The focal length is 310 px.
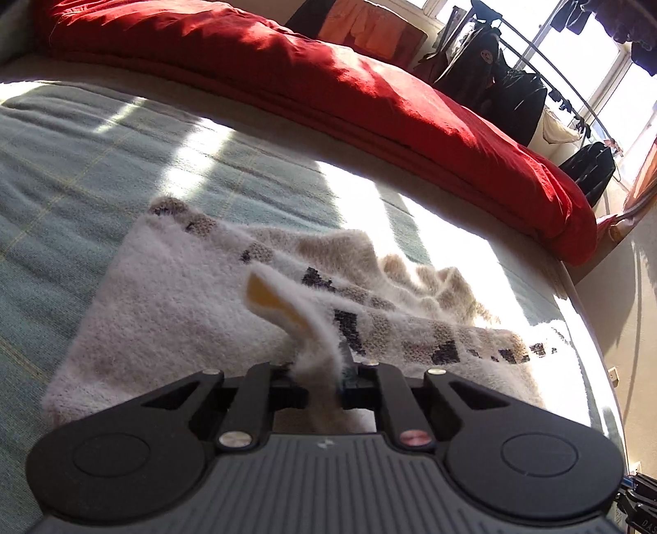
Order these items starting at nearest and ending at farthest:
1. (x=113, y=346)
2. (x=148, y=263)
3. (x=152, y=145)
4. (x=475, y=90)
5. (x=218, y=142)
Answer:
(x=113, y=346), (x=148, y=263), (x=152, y=145), (x=218, y=142), (x=475, y=90)

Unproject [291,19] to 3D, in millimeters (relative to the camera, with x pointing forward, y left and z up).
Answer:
(1108, 166, 1279)

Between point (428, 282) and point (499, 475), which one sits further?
point (428, 282)

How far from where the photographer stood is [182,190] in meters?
0.269

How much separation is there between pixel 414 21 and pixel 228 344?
7.430ft

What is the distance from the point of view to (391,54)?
120.2cm

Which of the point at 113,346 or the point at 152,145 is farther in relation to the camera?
the point at 152,145

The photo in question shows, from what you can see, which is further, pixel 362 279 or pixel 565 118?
pixel 565 118

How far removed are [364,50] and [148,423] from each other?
160.7 cm

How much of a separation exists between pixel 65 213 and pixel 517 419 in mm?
312

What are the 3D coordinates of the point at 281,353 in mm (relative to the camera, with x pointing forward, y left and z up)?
(180, 26, -46)

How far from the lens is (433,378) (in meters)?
0.090

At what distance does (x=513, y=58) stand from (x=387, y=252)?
2.255 m

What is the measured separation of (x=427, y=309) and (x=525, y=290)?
11.98 inches

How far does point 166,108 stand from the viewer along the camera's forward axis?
0.355 meters

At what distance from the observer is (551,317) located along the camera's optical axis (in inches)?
17.86

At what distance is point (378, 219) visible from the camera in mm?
376

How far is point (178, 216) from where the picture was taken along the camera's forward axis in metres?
0.209

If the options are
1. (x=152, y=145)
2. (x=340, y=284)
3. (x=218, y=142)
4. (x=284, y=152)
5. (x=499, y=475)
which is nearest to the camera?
(x=499, y=475)

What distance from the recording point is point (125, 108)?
0.316 metres

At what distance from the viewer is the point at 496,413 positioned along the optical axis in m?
0.065

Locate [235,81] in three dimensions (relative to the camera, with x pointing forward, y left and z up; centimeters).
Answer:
(44.3, 15.9, 34.6)

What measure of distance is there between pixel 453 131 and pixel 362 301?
467 mm
